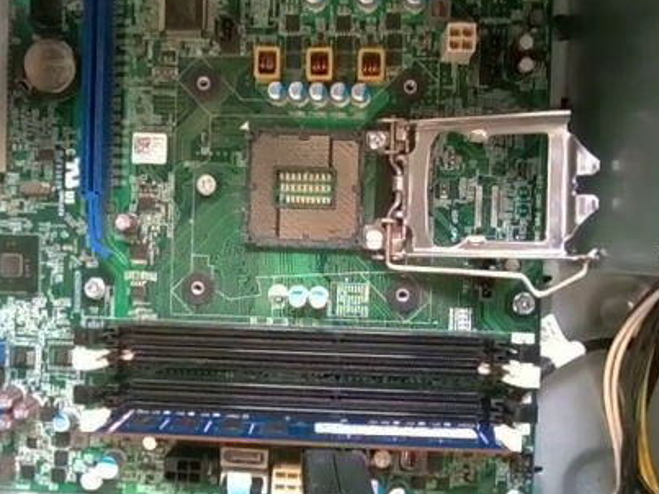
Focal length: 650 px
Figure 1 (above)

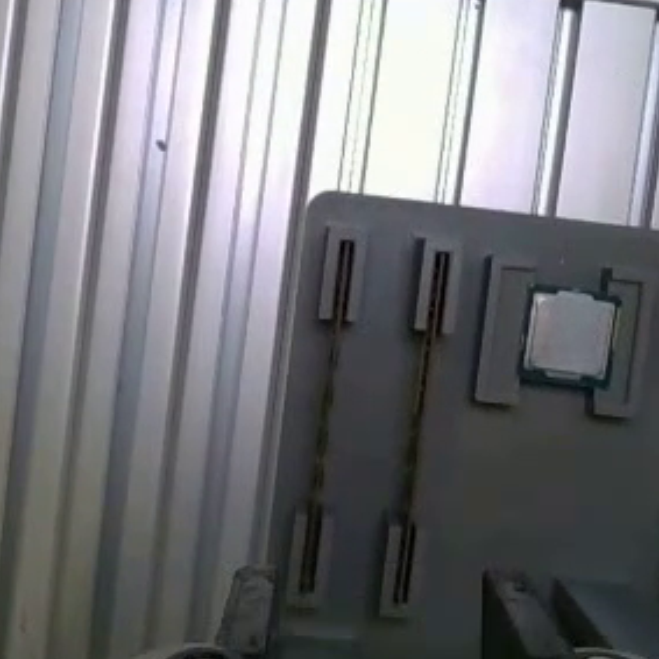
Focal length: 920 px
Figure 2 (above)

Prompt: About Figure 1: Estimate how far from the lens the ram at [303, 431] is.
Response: The z-distance from the camera to the ram at [303, 431] is 22 cm.

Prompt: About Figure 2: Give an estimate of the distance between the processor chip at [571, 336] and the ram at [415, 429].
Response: The ram at [415, 429] lies at a distance from the processor chip at [571, 336] of about 7 cm.

